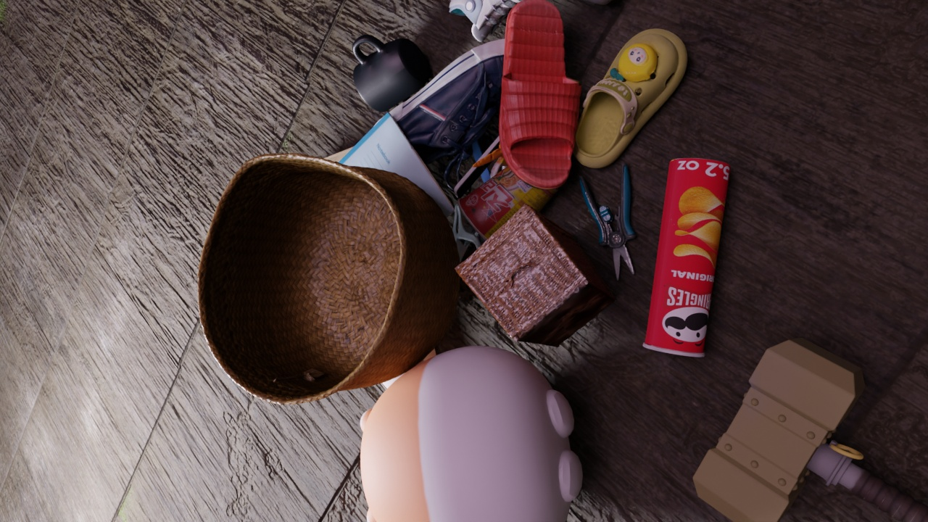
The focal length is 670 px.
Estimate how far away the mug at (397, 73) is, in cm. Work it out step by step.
Edge pixels: (353, 74), (433, 74)
Physical size parallel to the image plane ~ 12.5 cm
Size in pixels = 433 - 353 = 80 px
Distance from the camera = focal length * physical size / size in pixels = 670 * 12.5 / 80 = 104.7 cm
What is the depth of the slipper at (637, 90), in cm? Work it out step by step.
Edge pixels: (676, 35), (577, 160)
Physical size parallel to the image plane ~ 19.9 cm
Size in pixels = sqrt((676 - 577)**2 + (160 - 35)**2) = 159 px
Distance from the camera = focal length * physical size / size in pixels = 670 * 19.9 / 159 = 83.9 cm
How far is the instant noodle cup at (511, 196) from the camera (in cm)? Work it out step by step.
Edge pixels: (483, 238), (554, 190)
Physical size parallel to the image plane ~ 11.6 cm
Size in pixels = sqrt((554 - 483)**2 + (238 - 190)**2) = 86 px
Distance from the camera = focal length * physical size / size in pixels = 670 * 11.6 / 86 = 90.4 cm
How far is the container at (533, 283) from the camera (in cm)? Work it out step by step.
Edge pixels: (494, 231), (577, 330)
Physical size parallel to the image plane ~ 15.6 cm
Size in pixels = sqrt((577 - 494)**2 + (330 - 231)**2) = 129 px
Distance from the camera = focal length * physical size / size in pixels = 670 * 15.6 / 129 = 81.0 cm
